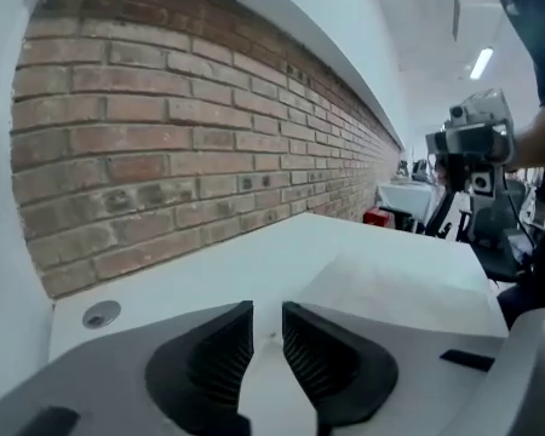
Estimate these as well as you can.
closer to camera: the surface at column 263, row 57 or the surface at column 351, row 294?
The nearer one is the surface at column 351, row 294.
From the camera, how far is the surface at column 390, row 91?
It's about 134.2 cm away.
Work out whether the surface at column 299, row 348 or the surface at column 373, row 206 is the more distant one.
The surface at column 373, row 206, it's more distant.
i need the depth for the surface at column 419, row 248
The camera is 42.8 cm from the surface at column 419, row 248.
